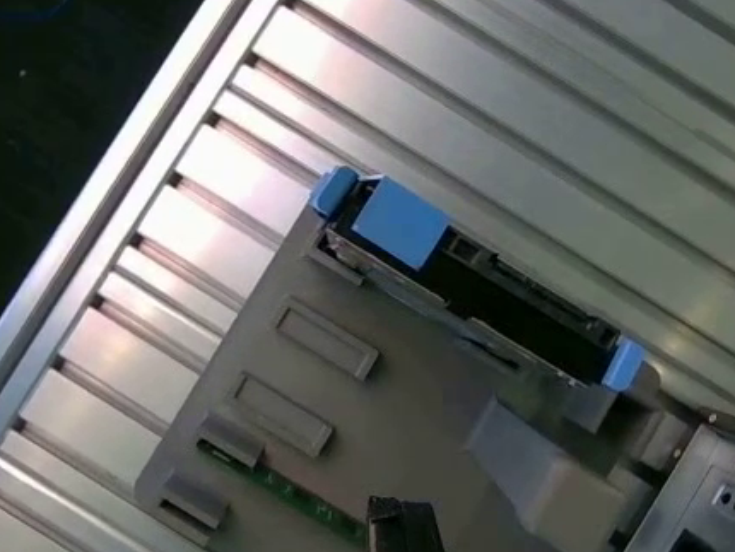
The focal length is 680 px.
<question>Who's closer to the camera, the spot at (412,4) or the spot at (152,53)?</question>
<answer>the spot at (412,4)</answer>
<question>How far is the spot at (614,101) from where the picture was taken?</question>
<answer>about 37.8 centimetres</answer>
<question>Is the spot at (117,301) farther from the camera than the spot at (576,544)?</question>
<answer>yes</answer>
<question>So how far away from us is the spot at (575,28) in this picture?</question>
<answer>about 37.8 centimetres</answer>
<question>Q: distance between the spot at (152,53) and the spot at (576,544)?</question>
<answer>about 117.2 centimetres</answer>
